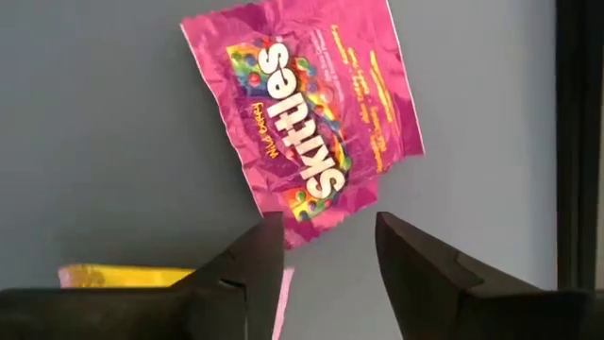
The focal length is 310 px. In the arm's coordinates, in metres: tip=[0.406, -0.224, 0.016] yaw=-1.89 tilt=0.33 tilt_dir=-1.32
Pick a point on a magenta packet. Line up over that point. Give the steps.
Magenta packet: pixel (298, 58)
Spot straight below the gripper: (328, 217)
Offset right in the image ≈ -0.011 m
Offset up in the image ≈ 0.056 m
Image right, in the arm's axes = (cos(yaw), sin(yaw)) = (cos(-1.89), sin(-1.89)) = (-0.314, -0.949)
Image up, in the arm's axes = (-sin(yaw), cos(yaw)) = (0.949, -0.314)
Move = offset right * image right + offset up * image up = -0.011 * (-0.314, -0.949) + 0.056 * (0.949, -0.314) = (0.057, -0.007) m
Target = tip + move = (0.406, -0.224) + (0.057, -0.007) = (0.463, -0.231) m
Distance to move = sqrt(0.057^2 + (-0.007)^2) = 0.057 m
Already lined up (within 0.02 m)? 0.057 >= 0.02, so no
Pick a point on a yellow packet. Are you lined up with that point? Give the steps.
Yellow packet: pixel (78, 275)
Spot straight below the gripper: (328, 217)
Offset right in the image ≈ -0.086 m
Offset up in the image ≈ -0.015 m
Image right, in the arm's axes = (cos(yaw), sin(yaw)) = (cos(-1.89), sin(-1.89)) = (-0.314, -0.949)
Image up, in the arm's axes = (-sin(yaw), cos(yaw)) = (0.949, -0.314)
Move = offset right * image right + offset up * image up = -0.086 * (-0.314, -0.949) + (-0.015) * (0.949, -0.314) = (0.013, 0.086) m
Target = tip + move = (0.406, -0.224) + (0.013, 0.086) = (0.419, -0.138) m
Distance to move = sqrt(0.013^2 + 0.086^2) = 0.087 m
Lined up (within 0.02 m)? 0.087 >= 0.02, so no
